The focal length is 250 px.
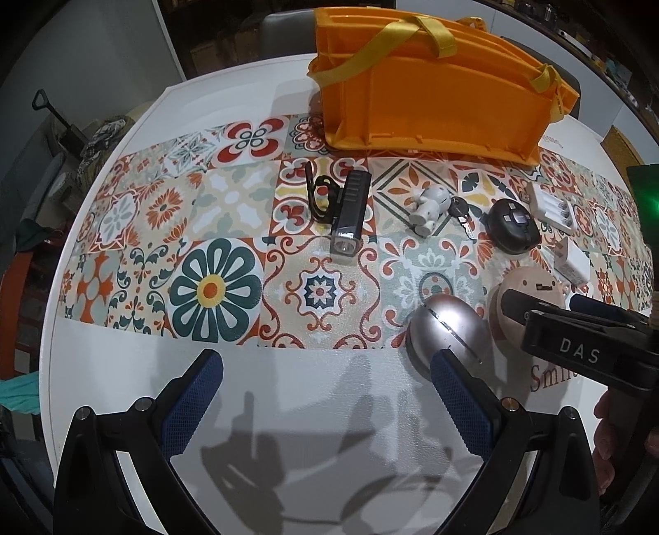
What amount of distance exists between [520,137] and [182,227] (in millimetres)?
404

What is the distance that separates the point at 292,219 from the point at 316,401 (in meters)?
0.151

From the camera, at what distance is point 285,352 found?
177mm

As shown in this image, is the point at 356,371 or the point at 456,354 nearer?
the point at 456,354

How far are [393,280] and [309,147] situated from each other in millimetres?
176

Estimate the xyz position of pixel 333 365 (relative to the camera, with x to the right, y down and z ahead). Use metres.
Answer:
(0.005, 0.061, 0.172)

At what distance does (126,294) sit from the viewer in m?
0.202

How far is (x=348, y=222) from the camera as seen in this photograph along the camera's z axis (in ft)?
0.592

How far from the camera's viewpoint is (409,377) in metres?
0.165

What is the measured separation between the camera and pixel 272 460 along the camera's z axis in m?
0.147

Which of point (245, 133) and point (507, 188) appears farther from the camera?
point (245, 133)

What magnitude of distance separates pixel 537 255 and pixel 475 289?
9.9 cm

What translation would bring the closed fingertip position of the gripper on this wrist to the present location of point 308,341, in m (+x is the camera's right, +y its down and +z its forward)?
(-0.013, 0.010, 0.049)

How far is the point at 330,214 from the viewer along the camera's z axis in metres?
0.201

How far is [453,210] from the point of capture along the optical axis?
0.206 metres

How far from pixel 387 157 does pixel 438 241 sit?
0.110 m

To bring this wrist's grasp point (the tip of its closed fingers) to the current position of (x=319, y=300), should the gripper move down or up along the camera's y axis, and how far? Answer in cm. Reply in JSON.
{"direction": "up", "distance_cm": 2.0}

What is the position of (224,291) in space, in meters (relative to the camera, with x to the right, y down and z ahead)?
(-0.084, 0.010, 0.197)

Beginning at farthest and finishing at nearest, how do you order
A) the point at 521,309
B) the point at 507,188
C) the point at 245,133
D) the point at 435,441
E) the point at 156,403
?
the point at 245,133, the point at 507,188, the point at 435,441, the point at 521,309, the point at 156,403

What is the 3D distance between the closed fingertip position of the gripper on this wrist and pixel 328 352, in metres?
0.048

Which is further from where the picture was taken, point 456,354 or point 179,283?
point 179,283

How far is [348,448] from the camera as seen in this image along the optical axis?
0.490ft

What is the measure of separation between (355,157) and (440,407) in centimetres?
24.7

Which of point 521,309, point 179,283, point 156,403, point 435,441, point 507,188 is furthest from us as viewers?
point 507,188

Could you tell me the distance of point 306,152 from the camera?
25.2 cm

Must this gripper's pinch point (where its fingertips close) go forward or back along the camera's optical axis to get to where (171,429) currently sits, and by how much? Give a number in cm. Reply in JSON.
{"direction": "back", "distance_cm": 6.9}

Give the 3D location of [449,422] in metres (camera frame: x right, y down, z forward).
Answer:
(0.091, 0.105, 0.150)
